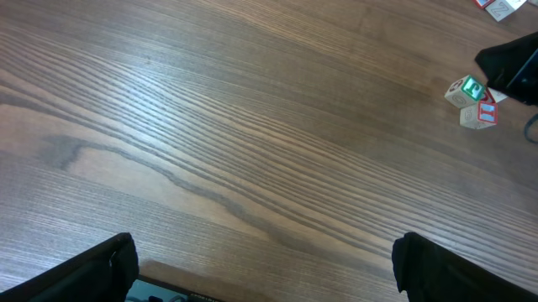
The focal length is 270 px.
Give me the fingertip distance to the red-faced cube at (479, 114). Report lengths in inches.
15.5
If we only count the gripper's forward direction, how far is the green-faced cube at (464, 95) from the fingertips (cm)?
29.7
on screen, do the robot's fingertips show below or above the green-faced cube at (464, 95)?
below
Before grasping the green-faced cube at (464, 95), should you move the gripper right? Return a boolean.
true
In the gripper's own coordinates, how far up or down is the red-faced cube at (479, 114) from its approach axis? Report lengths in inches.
down 1.6
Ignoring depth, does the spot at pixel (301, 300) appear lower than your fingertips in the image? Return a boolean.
true
